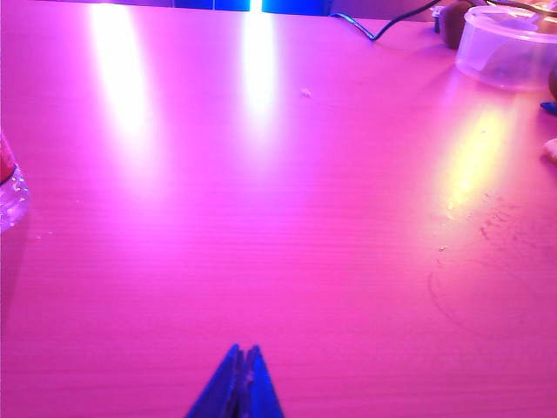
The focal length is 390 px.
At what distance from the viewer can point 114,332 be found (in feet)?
0.738

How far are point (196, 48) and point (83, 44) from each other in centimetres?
16.2

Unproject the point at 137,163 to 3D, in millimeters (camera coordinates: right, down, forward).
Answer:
(-131, -40, 356)

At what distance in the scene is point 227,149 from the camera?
385mm

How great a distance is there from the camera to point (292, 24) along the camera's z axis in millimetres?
743

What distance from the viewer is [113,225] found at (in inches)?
11.48

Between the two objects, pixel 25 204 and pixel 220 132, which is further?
pixel 220 132

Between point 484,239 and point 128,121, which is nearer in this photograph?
point 484,239

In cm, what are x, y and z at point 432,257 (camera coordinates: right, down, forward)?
(10.7, 3.6, 28.7)

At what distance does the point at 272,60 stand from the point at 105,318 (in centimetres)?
46.2

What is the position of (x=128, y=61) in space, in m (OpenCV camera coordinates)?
(-0.213, -0.201, 0.548)

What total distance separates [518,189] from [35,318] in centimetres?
38.9

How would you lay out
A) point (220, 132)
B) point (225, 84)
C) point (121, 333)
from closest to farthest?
point (121, 333) < point (220, 132) < point (225, 84)

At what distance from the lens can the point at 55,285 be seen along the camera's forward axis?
0.247m

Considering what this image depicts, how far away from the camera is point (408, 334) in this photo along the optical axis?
0.235 metres

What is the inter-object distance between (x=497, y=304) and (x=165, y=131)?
329 millimetres

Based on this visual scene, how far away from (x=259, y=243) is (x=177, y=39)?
47.7cm

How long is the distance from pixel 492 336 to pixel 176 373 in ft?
0.602

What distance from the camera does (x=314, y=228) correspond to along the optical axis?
30.4cm

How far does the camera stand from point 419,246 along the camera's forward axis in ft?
0.968

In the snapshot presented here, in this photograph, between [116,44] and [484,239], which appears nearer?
[484,239]

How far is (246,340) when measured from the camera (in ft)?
0.741

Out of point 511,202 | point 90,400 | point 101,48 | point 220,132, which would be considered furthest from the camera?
point 101,48
